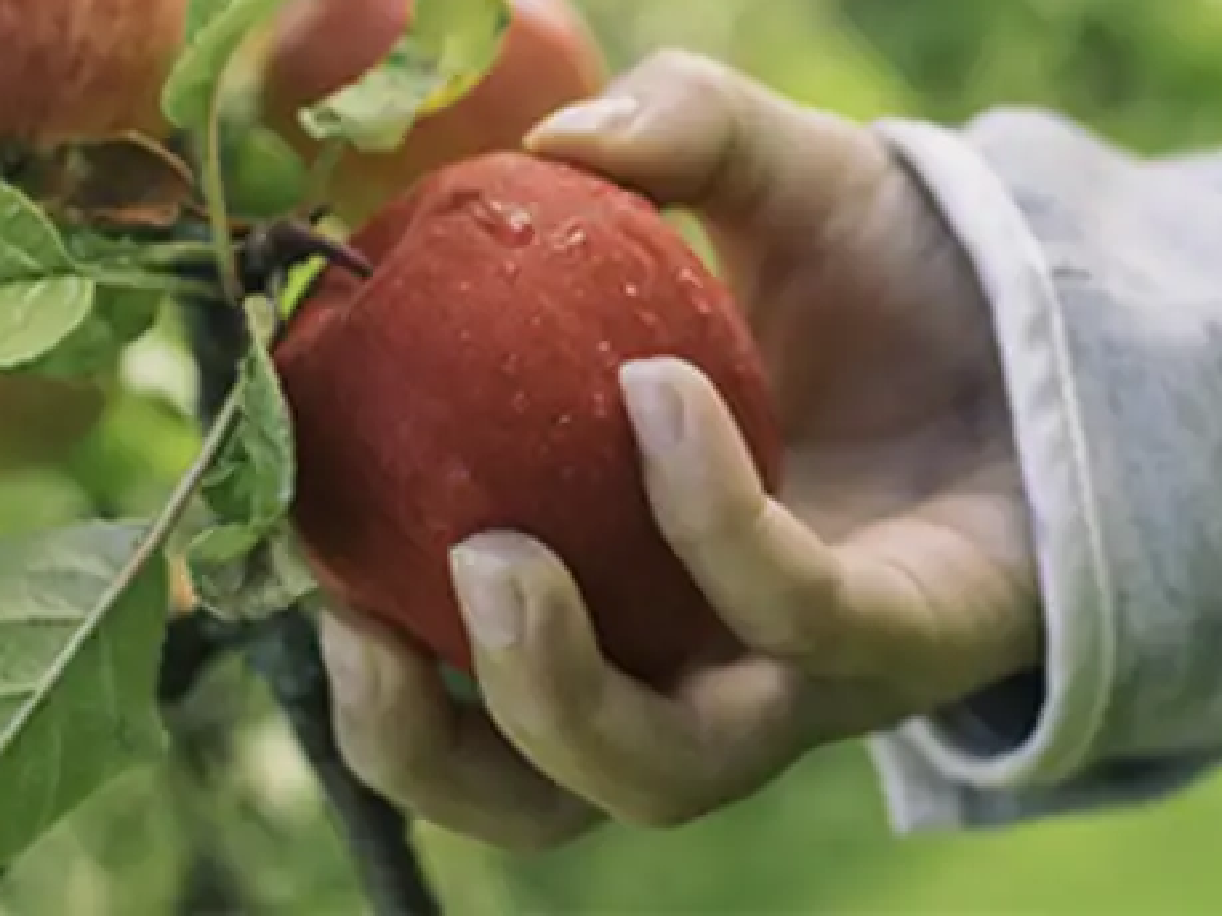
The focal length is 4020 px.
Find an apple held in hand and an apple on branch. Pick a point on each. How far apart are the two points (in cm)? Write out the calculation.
Apple held in hand: pixel (507, 403), depth ≈ 56.4 cm
Apple on branch: pixel (379, 27), depth ≈ 65.7 cm
Gap in the image plane ≈ 6.2 cm
Depth gap = 65.7 - 56.4 = 9.3 cm
Total distance = sqrt(gap in the image plane^2 + depth gap^2) = sqrt(6.2^2 + 9.3^2) = 11.2 cm
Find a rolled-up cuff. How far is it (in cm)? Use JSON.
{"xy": [1055, 504], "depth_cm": 64.7}
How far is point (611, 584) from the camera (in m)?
0.58
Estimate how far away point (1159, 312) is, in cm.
67.9
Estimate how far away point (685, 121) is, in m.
0.65
